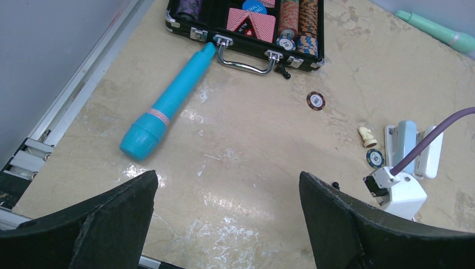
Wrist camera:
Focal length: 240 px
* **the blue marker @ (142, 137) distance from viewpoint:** 32.1 cm
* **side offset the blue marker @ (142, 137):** 12.4 cm left
